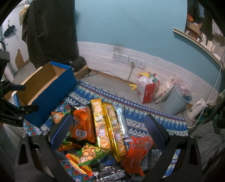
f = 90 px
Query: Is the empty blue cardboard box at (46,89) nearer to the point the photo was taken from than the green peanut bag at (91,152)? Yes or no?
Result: no
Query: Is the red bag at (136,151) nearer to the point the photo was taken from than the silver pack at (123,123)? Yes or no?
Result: yes
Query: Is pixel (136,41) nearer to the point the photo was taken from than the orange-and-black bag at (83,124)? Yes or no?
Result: no
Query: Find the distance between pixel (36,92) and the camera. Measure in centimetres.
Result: 39.5 centimetres
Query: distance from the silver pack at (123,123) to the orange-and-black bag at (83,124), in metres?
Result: 0.142 metres
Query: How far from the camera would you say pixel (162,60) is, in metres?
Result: 0.642 metres
